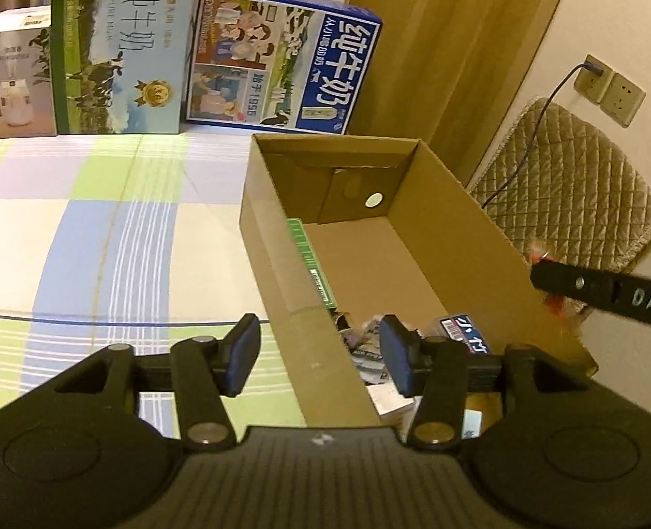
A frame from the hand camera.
Where along the depth axis is the surface at (435, 269), counting from the camera (inches)? 18.0
What distance separates the surface at (82, 368) from the camera (inches)? 3.1
Say the depth of the surface at (468, 43). [inches] 26.5
